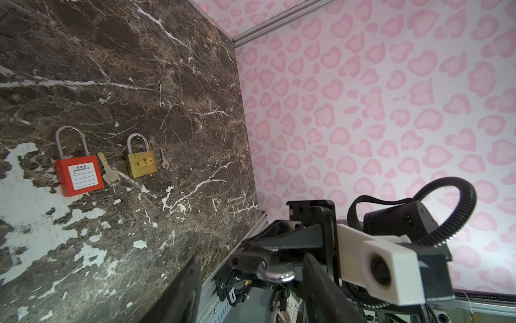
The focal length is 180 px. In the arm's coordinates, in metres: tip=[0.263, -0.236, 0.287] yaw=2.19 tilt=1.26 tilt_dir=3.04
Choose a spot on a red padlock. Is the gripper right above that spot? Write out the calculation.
Red padlock: pixel (78, 171)
Going straight down, the gripper lands at: (32, 246)
Gap right in the image ≈ 0.012 m
Gap up in the image ≈ 0.086 m
Image right, in the arm's axes = (cos(yaw), sin(yaw)) = (cos(2.19), sin(2.19)) = (-0.580, 0.814)
Image up, in the arm's axes = (-sin(yaw), cos(yaw)) = (-0.814, -0.580)
Move = gap right × image right + gap up × image up = 0.012 × (-0.580, 0.814) + 0.086 × (-0.814, -0.580) = (-0.077, -0.040) m
Target = tip + move = (0.263, -0.236) + (-0.077, -0.040) = (0.186, -0.276) m
Distance to move = √((-0.077)² + (-0.040)²) = 0.087 m
Lined up (within 0.02 m)? 0.087 ≥ 0.02, so no
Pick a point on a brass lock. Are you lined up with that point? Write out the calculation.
Brass lock: pixel (140, 162)
Going straight down, the gripper lands at: (32, 246)
Gap right in the image ≈ 0.092 m
Gap up in the image ≈ 0.122 m
Image right, in the arm's axes = (cos(yaw), sin(yaw)) = (cos(2.19), sin(2.19)) = (-0.580, 0.814)
Image up, in the arm's axes = (-sin(yaw), cos(yaw)) = (-0.814, -0.580)
Move = gap right × image right + gap up × image up = 0.092 × (-0.580, 0.814) + 0.122 × (-0.814, -0.580) = (-0.153, 0.004) m
Target = tip + move = (0.263, -0.236) + (-0.153, 0.004) = (0.110, -0.232) m
Distance to move = √((-0.153)² + 0.004²) = 0.153 m
Lined up (within 0.02 m)? 0.153 ≥ 0.02, so no
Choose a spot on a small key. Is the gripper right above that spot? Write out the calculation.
Small key: pixel (111, 176)
Going straight down, the gripper lands at: (32, 246)
Gap right in the image ≈ 0.061 m
Gap up in the image ≈ 0.092 m
Image right, in the arm's axes = (cos(yaw), sin(yaw)) = (cos(2.19), sin(2.19)) = (-0.580, 0.814)
Image up, in the arm's axes = (-sin(yaw), cos(yaw)) = (-0.814, -0.580)
Move = gap right × image right + gap up × image up = 0.061 × (-0.580, 0.814) + 0.092 × (-0.814, -0.580) = (-0.110, -0.004) m
Target = tip + move = (0.263, -0.236) + (-0.110, -0.004) = (0.153, -0.240) m
Distance to move = √((-0.110)² + (-0.004)²) = 0.110 m
Lined up (within 0.02 m)? 0.110 ≥ 0.02, so no
